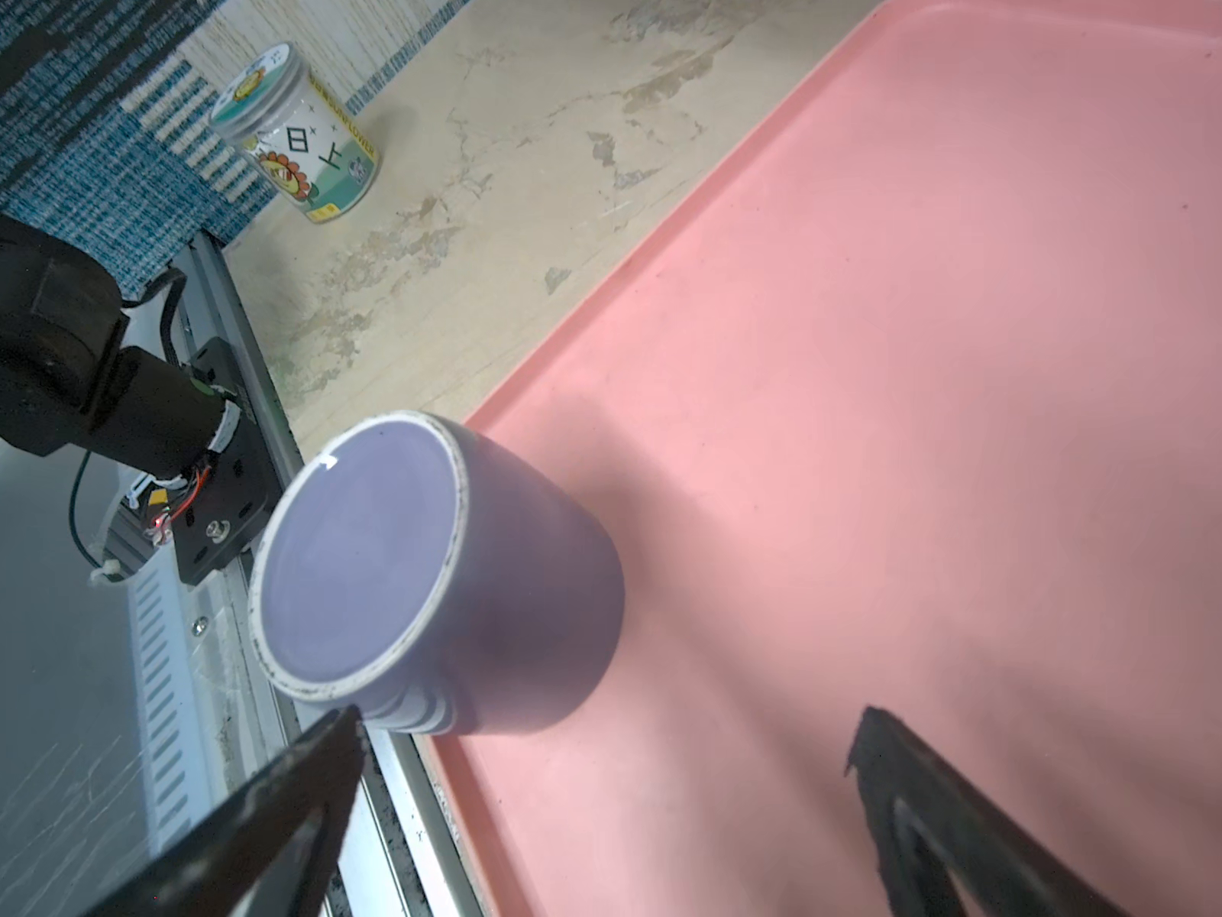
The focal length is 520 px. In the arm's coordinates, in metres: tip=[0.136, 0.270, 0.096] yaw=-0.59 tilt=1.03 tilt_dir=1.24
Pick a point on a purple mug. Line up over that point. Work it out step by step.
Purple mug: pixel (423, 587)
Spot straight below the gripper: (705, 751)
Offset right in the image: about -0.047 m
Offset up in the image: about 0.033 m
Image right, in the arm's axes = (cos(yaw), sin(yaw)) = (cos(-0.59), sin(-0.59)) = (0.831, -0.556)
Image up, in the arm's axes = (-sin(yaw), cos(yaw)) = (0.556, 0.831)
Move = offset right * image right + offset up * image up = -0.047 * (0.831, -0.556) + 0.033 * (0.556, 0.831) = (-0.021, 0.054) m
New position = tip + move = (0.136, 0.270) + (-0.021, 0.054) = (0.115, 0.324) m
Length of the move = sqrt((-0.021)^2 + 0.054^2) = 0.058 m
Lined up already (within 0.02 m)? 0.058 >= 0.02, so no
